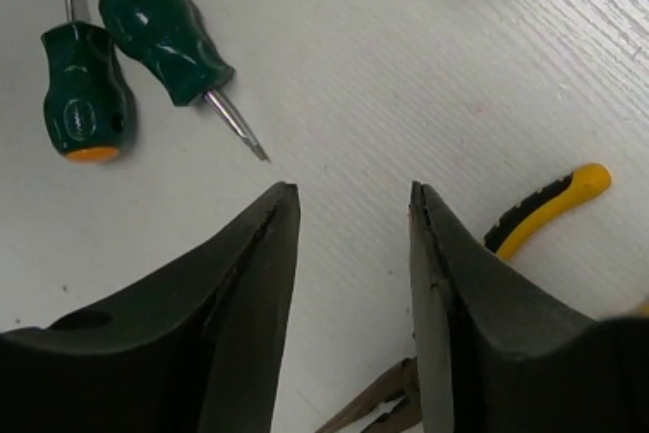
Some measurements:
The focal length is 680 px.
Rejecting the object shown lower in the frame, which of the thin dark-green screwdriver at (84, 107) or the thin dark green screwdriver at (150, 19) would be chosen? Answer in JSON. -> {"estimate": "the thin dark green screwdriver"}
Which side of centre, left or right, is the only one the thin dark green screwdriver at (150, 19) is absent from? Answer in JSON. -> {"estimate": "right"}
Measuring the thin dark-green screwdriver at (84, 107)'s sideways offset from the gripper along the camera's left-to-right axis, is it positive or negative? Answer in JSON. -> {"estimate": "negative"}
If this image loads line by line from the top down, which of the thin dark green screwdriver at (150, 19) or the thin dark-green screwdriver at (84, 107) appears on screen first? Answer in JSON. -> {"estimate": "the thin dark green screwdriver"}
